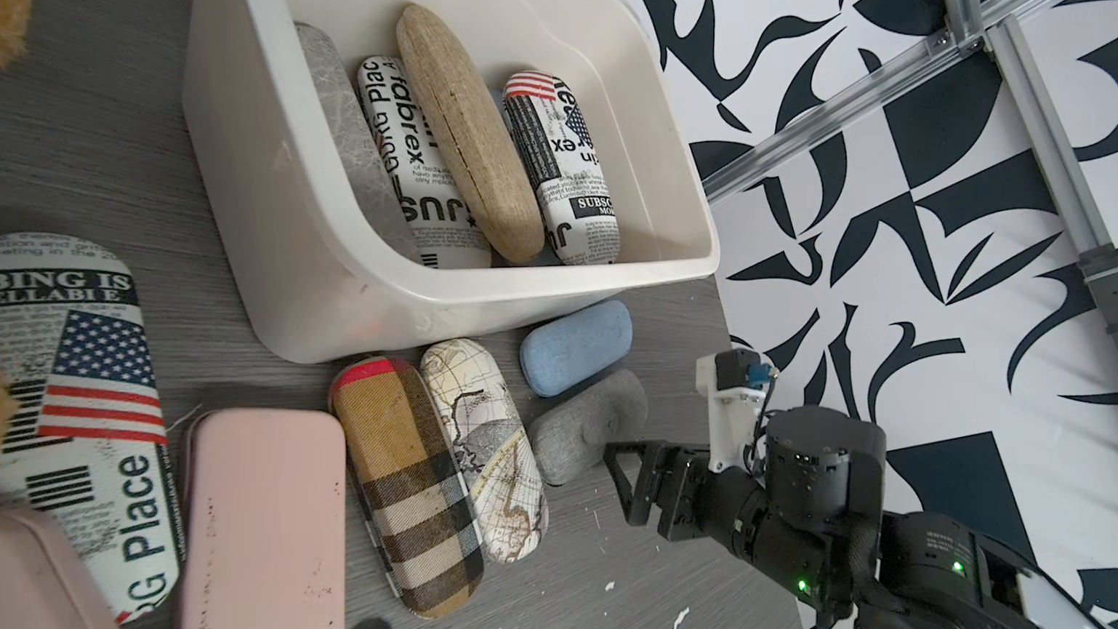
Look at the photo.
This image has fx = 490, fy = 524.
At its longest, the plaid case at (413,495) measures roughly 15.7 cm.
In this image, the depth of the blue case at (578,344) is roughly 44.6 cm.
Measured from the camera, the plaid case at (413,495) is 29.6 cm away.
